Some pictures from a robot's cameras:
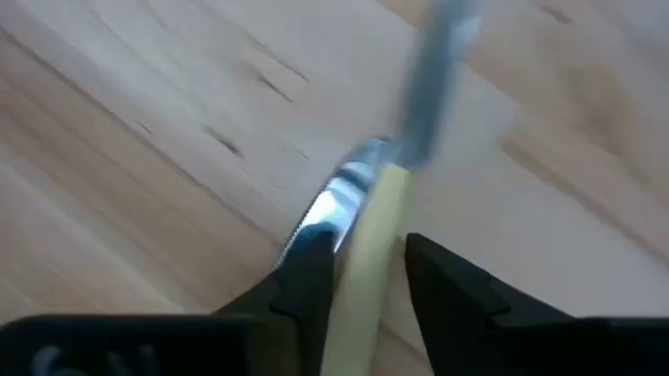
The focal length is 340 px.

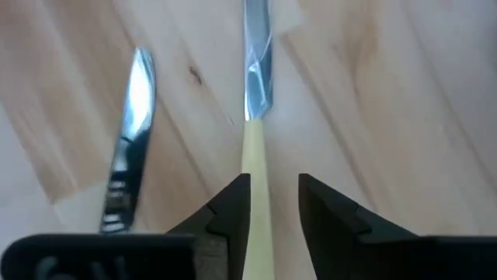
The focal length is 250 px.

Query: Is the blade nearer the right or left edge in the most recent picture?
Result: left
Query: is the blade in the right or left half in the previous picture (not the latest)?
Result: right
